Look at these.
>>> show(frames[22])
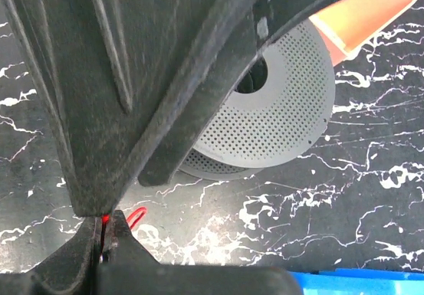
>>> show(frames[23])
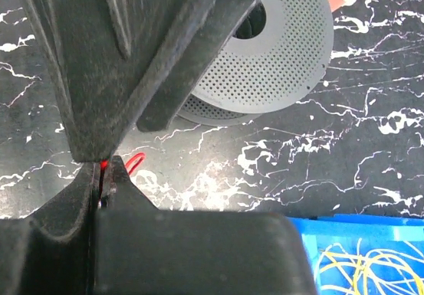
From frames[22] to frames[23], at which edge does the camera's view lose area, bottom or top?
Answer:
Top.
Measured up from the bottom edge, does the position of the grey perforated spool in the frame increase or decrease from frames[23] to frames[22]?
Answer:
Decrease.
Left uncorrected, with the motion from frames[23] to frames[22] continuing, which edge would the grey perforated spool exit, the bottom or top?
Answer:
Bottom.
